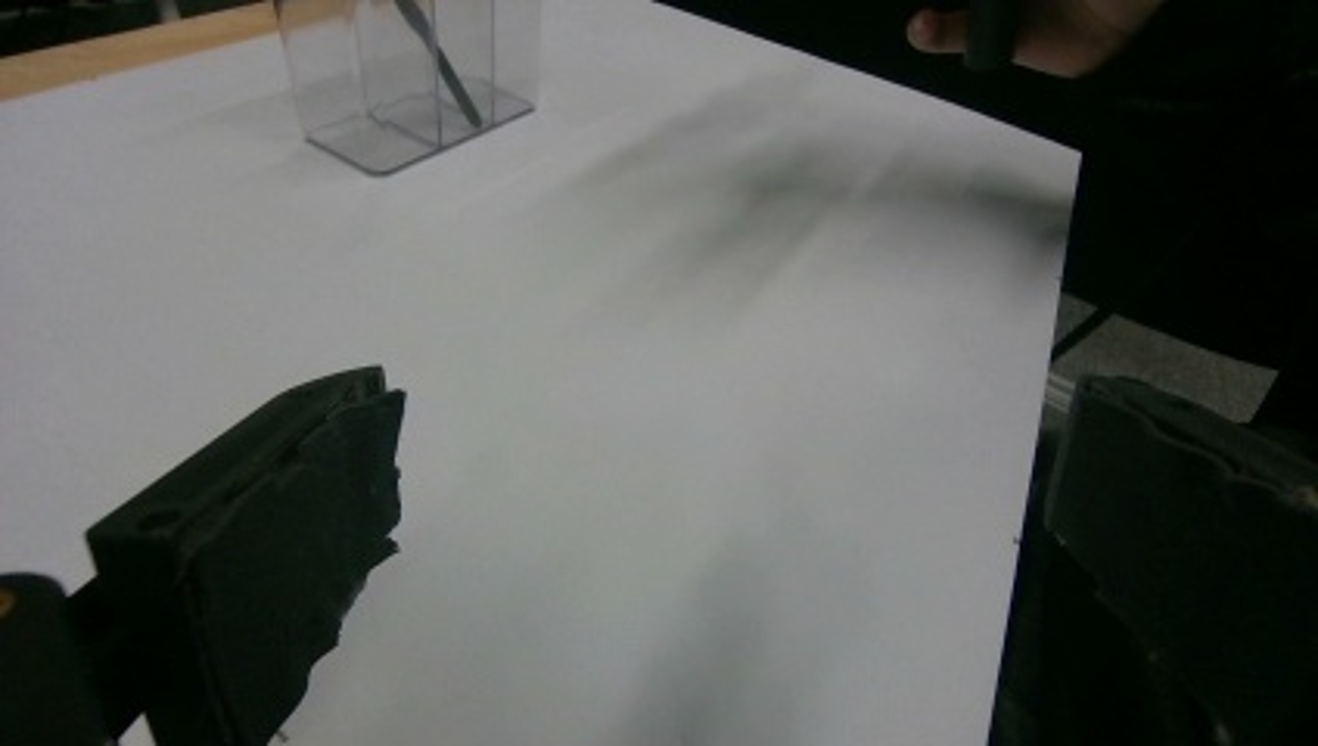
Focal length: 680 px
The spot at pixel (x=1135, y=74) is 9.5cm above the table.
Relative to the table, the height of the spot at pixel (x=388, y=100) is 3.6cm.
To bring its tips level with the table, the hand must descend 10.7cm.
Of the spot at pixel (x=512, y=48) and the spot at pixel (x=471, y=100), the spot at pixel (x=512, y=48) is higher.
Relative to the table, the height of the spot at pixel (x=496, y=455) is 0.0cm.
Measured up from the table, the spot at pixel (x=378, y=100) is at 3.7cm.
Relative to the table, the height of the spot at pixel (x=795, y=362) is 0.0cm.
